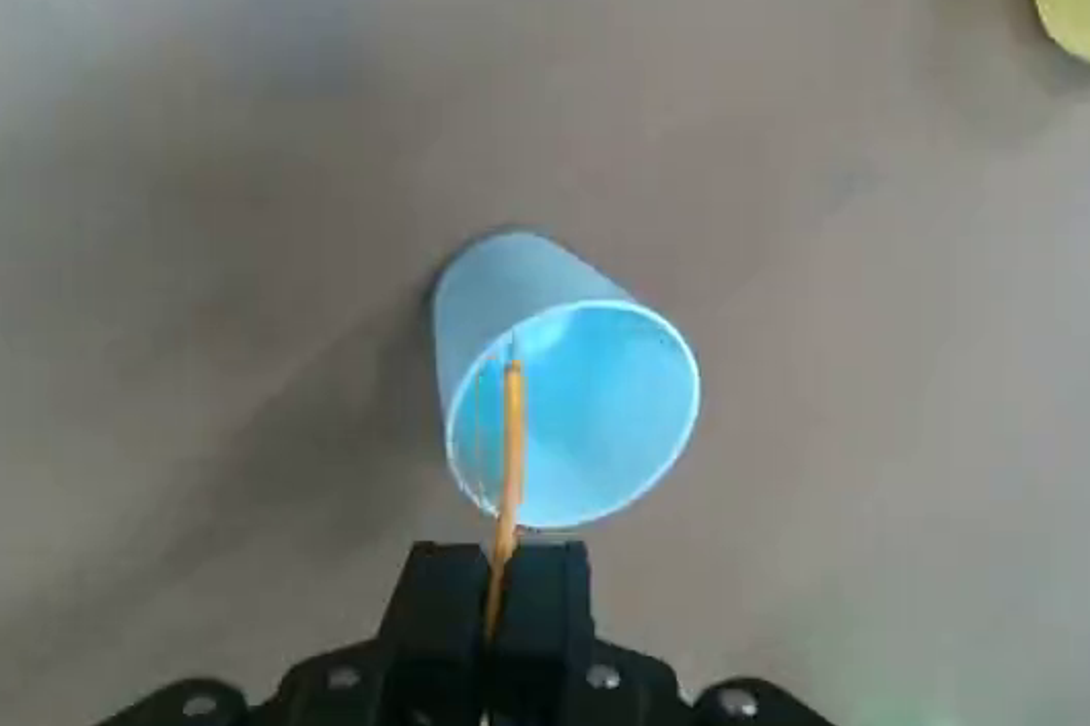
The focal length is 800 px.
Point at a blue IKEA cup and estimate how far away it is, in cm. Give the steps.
Position in the image: (566, 377)
Edge pixels: (547, 239), (588, 521)
Size in the image = sqrt((588 - 547)^2 + (521 - 239)^2) = 285 px
True size ≈ 9.6 cm
Distance from the camera = focal length * true size / size in the image = 800 * 9.6 / 285 = 26.9 cm
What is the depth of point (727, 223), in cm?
32.1
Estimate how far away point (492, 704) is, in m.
0.117
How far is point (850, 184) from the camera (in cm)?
33.7
